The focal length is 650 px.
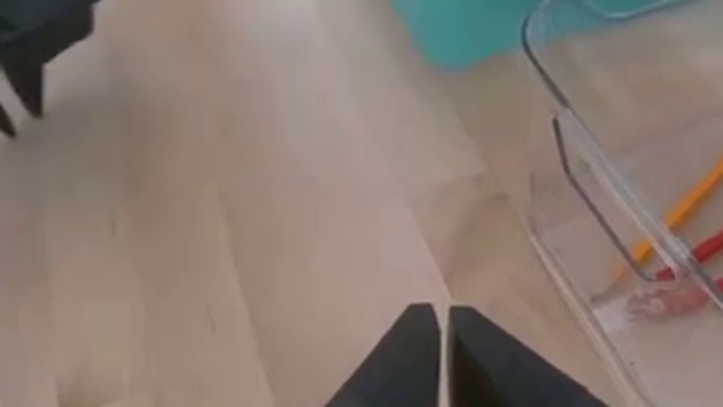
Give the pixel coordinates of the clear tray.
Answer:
[701, 319]

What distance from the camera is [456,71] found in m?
0.384

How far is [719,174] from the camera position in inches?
12.42

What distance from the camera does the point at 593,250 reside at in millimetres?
303

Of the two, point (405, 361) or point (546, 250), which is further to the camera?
point (546, 250)

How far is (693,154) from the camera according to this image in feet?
1.084

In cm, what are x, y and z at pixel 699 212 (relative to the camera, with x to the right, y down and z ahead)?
(16.2, 0.4, 30.9)

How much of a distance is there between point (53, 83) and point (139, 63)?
0.182 feet

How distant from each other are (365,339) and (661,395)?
12.6 cm

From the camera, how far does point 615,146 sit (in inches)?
13.34

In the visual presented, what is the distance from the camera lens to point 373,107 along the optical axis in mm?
374

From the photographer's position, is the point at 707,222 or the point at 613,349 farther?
the point at 707,222

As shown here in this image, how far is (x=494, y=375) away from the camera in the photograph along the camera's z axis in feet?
0.262

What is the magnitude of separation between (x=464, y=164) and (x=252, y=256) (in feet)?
0.388

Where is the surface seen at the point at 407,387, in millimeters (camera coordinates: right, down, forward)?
(6, 22, 77)

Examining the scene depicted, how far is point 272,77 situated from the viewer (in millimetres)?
398

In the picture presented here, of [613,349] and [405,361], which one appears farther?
[613,349]

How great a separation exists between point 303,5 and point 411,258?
0.208m
